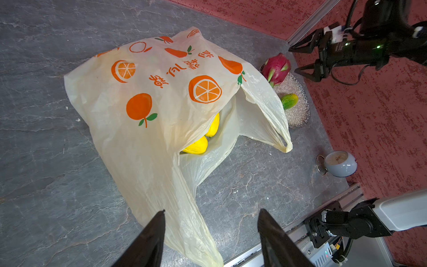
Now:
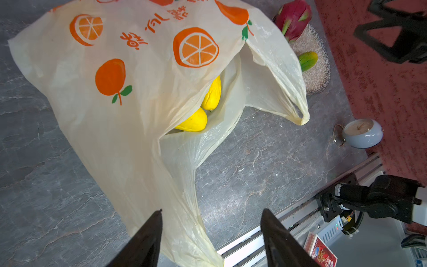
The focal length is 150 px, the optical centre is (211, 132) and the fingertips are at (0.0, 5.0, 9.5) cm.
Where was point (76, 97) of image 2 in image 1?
[109, 119]
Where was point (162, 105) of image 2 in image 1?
[180, 128]
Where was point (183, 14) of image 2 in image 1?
[195, 65]
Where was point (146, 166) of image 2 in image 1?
[166, 174]
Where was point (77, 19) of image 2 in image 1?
[117, 64]
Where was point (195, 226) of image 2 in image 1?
[202, 225]
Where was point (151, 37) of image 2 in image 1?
[171, 79]
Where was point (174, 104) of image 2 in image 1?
[190, 128]
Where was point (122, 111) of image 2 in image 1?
[147, 132]
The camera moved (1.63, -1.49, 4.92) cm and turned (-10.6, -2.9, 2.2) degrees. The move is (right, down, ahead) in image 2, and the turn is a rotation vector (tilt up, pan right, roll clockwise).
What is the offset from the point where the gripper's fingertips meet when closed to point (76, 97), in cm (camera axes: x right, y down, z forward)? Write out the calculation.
Match in image 1: (109, 119)
Lens distortion: small
With the camera's turn undone = (109, 119) rotated by (10.6, 2.9, -2.2) degrees = (116, 95)
Shift in x = 116 - 76 = 40 px
Pixels from centre = 116 - 211 = -95 px
Depth = (focal length * move right - pixels from centre * move ahead) / shift = (150 * 1.63 - (-95) * 4.92) / 40 = (244.5 - (-467.4)) / 40 = 711.9 / 40 = 17.8 cm
Right of the camera: about -16.1 cm
Down from the camera: about -3.9 cm
From the fingertips = (right, down, depth) - fingertips = (-16.1, -3.9, 17.8) - (0.0, 5.0, 9.5) = (-16.1, -8.9, 8.3) cm
If I closed now, would that point be between the fingertips? no
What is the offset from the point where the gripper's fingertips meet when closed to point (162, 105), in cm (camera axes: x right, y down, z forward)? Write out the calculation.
Match in image 1: (180, 128)
Lens distortion: small
With the camera's turn undone = (180, 128) rotated by (10.6, 2.9, -2.2) degrees = (187, 101)
Shift in x = 187 - 162 = 25 px
Pixels from centre = 187 - 211 = -24 px
Depth = (focal length * move right - pixels from centre * move ahead) / shift = (150 * 1.63 - (-24) * 4.92) / 25 = (244.5 - (-118.08)) / 25 = 362.58 / 25 = 14.5 cm
Right of the camera = (x - centre x) * depth / focal length = (162 - 211) * 14.5 / 150 = -4.7 cm
Down from the camera = (y - centre y) * depth / focal length = (105 - 132) * 14.5 / 150 = -2.6 cm
From the fingertips = (right, down, depth) - fingertips = (-4.7, -2.6, 14.5) - (0.0, 5.0, 9.5) = (-4.7, -7.6, 5.0) cm
If I closed now, would that point be between the fingertips? no
